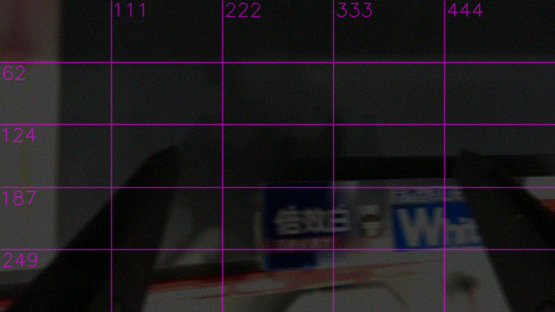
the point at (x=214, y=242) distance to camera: 226 mm.
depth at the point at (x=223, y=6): 253 mm.
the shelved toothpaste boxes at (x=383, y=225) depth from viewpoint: 180 mm.
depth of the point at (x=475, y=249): 182 mm.
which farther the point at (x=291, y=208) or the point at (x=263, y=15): The point at (x=263, y=15).
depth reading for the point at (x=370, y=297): 231 mm.
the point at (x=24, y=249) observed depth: 214 mm.
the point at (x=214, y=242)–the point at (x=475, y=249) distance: 151 mm.
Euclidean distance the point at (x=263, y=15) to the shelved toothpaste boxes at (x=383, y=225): 166 mm.
